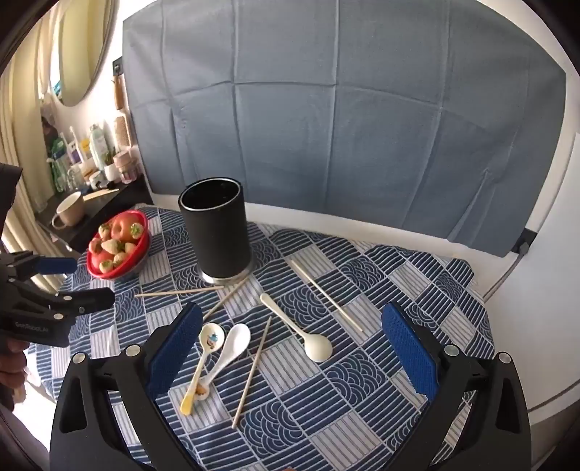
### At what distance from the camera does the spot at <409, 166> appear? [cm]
about 39.7 centimeters

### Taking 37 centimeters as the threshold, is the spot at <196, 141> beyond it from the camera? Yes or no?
yes

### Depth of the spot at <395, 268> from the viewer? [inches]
about 16.7 inches

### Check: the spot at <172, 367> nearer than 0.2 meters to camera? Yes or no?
yes

